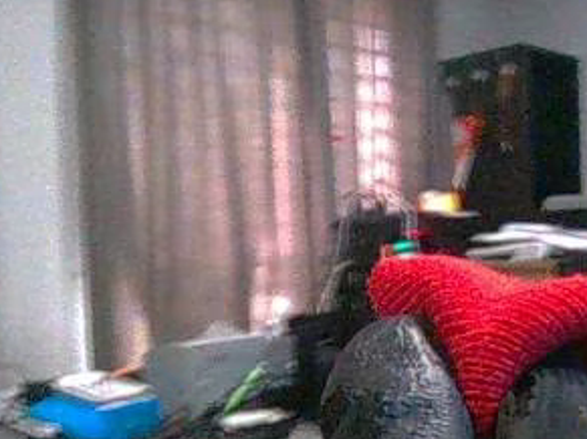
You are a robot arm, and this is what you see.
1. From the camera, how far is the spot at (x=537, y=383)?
~3 inches
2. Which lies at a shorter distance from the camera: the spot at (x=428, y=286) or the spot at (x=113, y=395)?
The spot at (x=428, y=286)
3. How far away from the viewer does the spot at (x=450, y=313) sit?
~3 inches
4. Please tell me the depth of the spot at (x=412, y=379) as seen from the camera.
~3 inches
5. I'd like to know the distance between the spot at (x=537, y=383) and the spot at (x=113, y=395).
~58 inches
